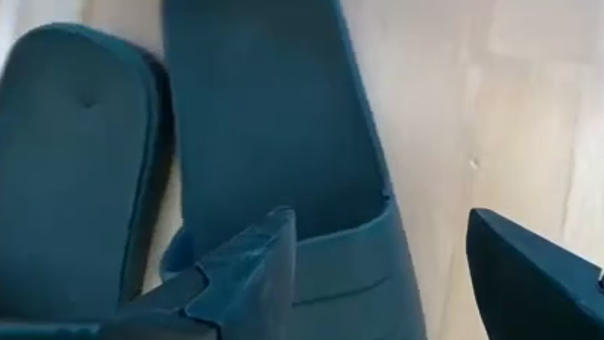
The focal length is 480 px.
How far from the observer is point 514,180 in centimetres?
21.6

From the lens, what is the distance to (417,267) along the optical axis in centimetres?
22.4

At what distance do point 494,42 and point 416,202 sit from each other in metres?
0.083

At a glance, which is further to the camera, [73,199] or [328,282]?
[73,199]

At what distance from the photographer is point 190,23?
0.206m

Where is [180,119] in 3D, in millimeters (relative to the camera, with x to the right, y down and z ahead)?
(-52, -22, 211)

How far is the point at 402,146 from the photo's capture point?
22.2 cm

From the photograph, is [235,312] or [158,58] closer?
[235,312]

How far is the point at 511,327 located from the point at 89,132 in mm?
195

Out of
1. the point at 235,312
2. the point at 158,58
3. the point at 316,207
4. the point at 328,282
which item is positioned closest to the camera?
the point at 235,312

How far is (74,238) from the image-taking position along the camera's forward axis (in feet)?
0.732

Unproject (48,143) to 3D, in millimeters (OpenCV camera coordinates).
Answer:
(-113, -12, 224)

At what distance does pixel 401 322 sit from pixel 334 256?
39mm

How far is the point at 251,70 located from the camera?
0.670 feet

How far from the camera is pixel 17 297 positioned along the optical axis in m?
0.228

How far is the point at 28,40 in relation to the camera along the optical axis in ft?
0.723

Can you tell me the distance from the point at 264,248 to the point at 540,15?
19.4cm

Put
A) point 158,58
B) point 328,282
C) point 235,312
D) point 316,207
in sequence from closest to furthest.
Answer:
1. point 235,312
2. point 328,282
3. point 316,207
4. point 158,58

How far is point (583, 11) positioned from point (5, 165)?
27.4cm

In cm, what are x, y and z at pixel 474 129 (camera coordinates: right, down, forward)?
(8.0, -1.9, 21.7)

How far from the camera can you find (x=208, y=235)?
0.679 feet

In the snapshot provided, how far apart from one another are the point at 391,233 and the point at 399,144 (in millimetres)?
66

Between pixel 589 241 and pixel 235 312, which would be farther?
pixel 589 241
